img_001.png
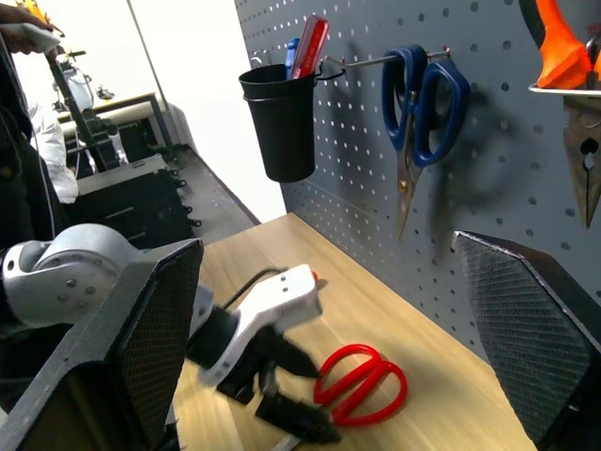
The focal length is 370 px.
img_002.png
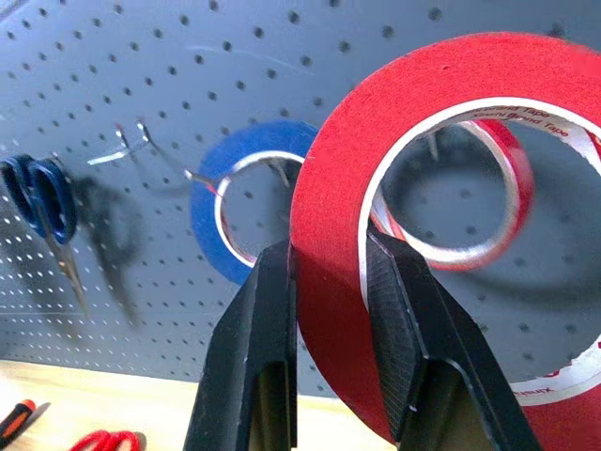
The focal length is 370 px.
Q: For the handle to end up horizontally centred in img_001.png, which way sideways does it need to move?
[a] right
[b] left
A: b
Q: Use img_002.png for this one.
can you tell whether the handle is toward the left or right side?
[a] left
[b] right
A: a
